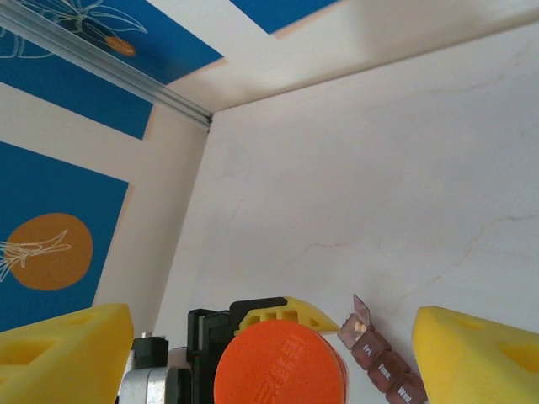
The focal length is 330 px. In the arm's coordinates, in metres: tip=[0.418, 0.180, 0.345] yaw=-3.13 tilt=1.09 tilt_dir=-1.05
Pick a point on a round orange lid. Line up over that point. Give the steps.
Round orange lid: pixel (278, 362)
Where the gripper would land: (510, 341)
Offset right in the image ≈ -0.026 m
Offset up in the image ≈ -0.012 m
Image right, in the arm's axes = (cos(yaw), sin(yaw)) = (cos(-3.13), sin(-3.13)) = (-1.000, -0.012)
Image up, in the arm's axes = (-sin(yaw), cos(yaw)) = (0.012, -1.000)
Move = offset right × image right + offset up × image up = -0.026 × (-1.000, -0.012) + (-0.012) × (0.012, -1.000) = (0.026, 0.012) m
Target = tip + move = (0.418, 0.180) + (0.026, 0.012) = (0.444, 0.192) m
Distance to move = √(0.026² + 0.012²) = 0.029 m
Lined up before the move (within 0.02 m)? 0.029 ≥ 0.02, so no
